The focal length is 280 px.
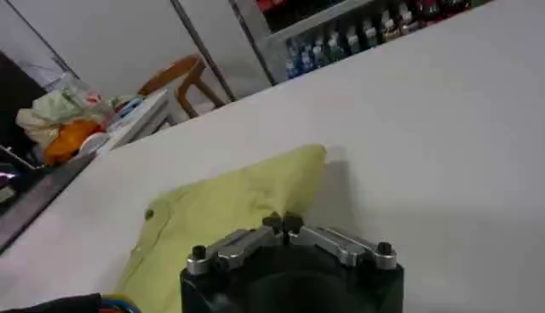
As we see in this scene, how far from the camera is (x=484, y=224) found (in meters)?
0.193

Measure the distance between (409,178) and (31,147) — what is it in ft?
4.149

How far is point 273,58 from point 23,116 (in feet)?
3.427

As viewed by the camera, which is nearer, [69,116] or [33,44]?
[69,116]

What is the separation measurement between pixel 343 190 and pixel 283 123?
0.191 meters

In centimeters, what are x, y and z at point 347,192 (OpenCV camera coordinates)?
(7.0, 3.0, 27.4)

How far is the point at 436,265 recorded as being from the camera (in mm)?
189

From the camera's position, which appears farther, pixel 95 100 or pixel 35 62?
pixel 35 62

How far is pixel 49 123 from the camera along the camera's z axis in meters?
0.977

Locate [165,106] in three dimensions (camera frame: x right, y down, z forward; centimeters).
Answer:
(-42.9, -21.5, 109.5)

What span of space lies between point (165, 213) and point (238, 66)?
1.782 meters

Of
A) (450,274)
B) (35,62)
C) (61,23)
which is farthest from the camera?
(35,62)

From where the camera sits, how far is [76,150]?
3.309 ft

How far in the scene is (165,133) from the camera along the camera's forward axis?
68.3 cm

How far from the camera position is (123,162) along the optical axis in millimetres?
677

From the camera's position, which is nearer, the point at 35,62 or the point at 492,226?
the point at 492,226

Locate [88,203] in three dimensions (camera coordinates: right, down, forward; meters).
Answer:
(-0.395, 0.088, 0.588)

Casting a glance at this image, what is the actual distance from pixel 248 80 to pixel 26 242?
168.0 cm

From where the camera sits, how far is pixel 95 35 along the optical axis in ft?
6.846

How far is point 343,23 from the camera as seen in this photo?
131.2 centimetres

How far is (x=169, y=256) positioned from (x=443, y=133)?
0.313m

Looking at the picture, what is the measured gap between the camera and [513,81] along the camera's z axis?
0.280m

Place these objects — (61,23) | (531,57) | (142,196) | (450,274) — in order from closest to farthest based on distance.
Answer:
(450,274)
(531,57)
(142,196)
(61,23)
